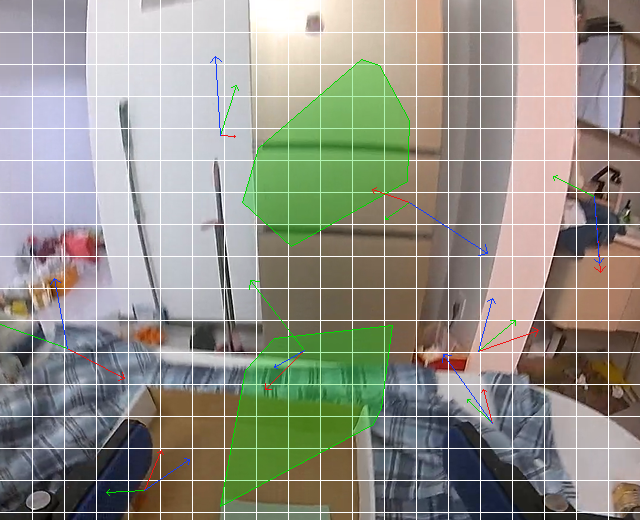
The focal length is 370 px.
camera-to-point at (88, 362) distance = 15 inches
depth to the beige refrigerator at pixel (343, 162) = 38 inches
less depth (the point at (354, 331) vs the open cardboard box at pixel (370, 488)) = the open cardboard box at pixel (370, 488)
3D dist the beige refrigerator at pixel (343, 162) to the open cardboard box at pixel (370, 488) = 33 inches
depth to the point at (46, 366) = 14 inches
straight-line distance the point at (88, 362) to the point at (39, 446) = 6 inches
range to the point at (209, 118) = 55 inches
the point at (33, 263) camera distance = 84 inches
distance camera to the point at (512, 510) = 2 inches
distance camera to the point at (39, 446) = 10 inches
